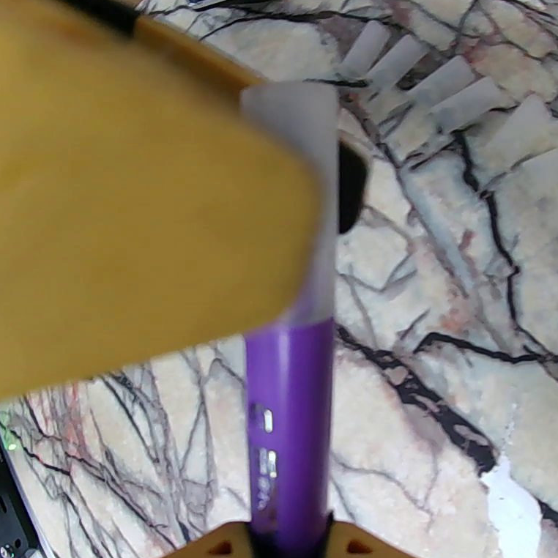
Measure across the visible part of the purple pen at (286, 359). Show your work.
True size: about 1.3 cm
Endpoints: (246, 360), (332, 358)
Apparent size = sqrt((332 - 246)^2 + (360 - 358)^2) = 86 px
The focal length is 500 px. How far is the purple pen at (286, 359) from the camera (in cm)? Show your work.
Depth = focal length * true size / apparent size = 500 * 1.3 / 86 = 7.6 cm
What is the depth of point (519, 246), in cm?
19.9
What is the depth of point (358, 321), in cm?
22.5
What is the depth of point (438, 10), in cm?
25.5
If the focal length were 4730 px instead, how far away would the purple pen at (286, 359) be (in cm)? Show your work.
Depth = focal length * true size / apparent size = 4730 * 1.3 / 86 = 71.5 cm
